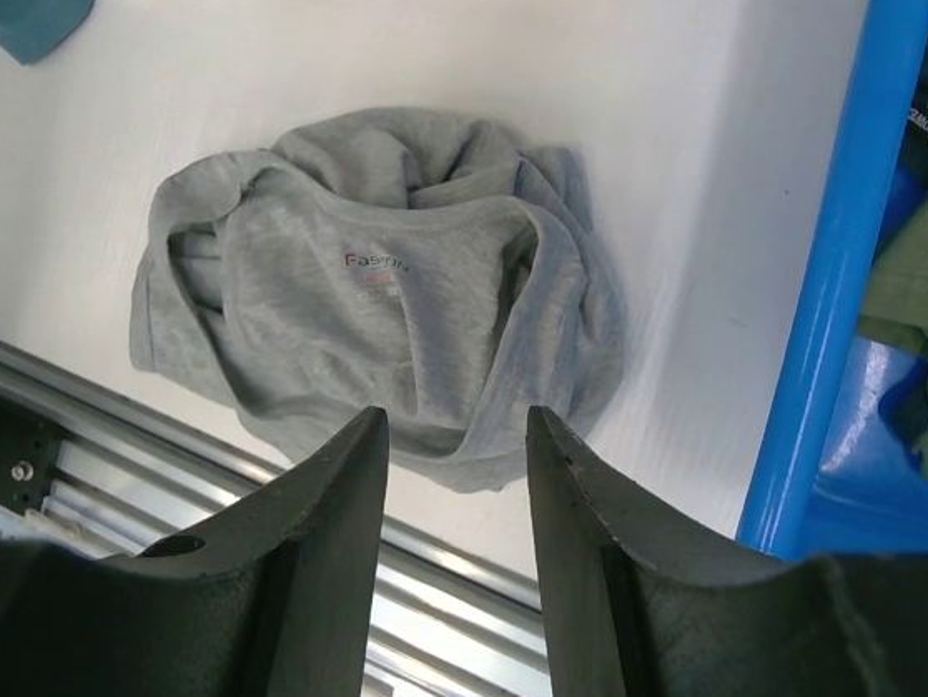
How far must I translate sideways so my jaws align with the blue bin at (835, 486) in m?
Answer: Around 0.183 m to the right.
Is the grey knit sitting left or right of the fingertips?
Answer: Left.
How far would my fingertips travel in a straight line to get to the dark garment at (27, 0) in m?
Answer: Distance is 0.431 m.
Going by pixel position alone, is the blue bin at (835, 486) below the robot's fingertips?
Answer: Yes.
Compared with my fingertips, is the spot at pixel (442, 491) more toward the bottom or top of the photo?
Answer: The spot at pixel (442, 491) is closer to the bottom edge than the fingertips.
